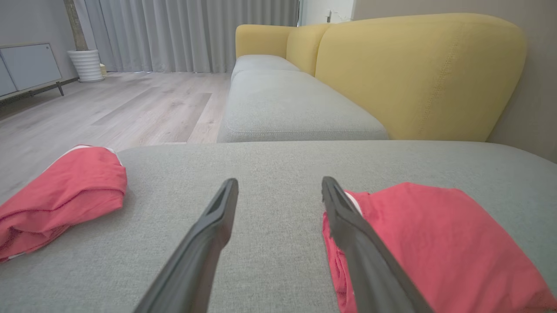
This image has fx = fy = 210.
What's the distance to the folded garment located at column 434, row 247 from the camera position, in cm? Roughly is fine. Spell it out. twenty-one centimetres
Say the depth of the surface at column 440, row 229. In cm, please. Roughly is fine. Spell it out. twenty-two centimetres
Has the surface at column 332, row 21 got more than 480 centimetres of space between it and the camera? no
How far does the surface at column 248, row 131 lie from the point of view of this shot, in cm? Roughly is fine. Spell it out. sixty-three centimetres
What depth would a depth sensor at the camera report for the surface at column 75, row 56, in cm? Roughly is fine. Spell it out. two hundred forty-six centimetres
